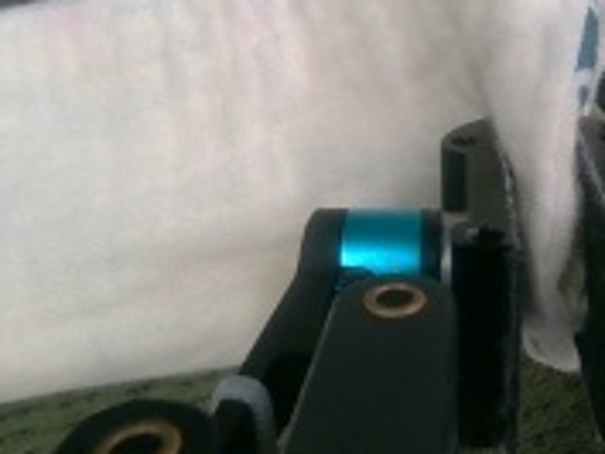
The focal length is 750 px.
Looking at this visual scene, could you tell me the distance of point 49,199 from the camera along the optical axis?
128mm

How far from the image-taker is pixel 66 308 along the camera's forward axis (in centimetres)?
12.8

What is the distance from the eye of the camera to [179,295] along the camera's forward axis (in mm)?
122

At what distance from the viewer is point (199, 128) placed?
0.118 metres

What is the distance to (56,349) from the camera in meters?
0.130

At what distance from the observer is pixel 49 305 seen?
129mm
